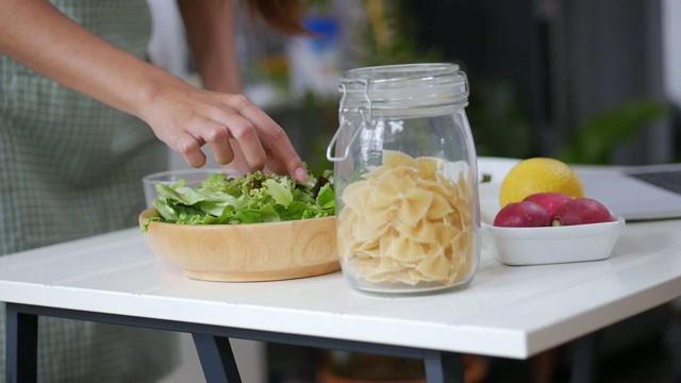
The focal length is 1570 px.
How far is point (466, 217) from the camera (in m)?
1.31
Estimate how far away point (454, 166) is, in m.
1.32
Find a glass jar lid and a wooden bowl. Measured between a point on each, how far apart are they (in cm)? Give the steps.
Glass jar lid: pixel (403, 86), depth ≈ 130.8 cm
Wooden bowl: pixel (246, 249), depth ≈ 137.6 cm
Gap in the image plane ≈ 19.3 cm
Depth gap = 137.6 − 130.8 = 6.8 cm
Distance = √(gap in the image plane² + depth gap²) = √(19.3² + 6.8²) = 20.5 cm
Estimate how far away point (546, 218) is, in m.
1.42
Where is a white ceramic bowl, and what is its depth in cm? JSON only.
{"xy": [547, 240], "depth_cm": 138.5}
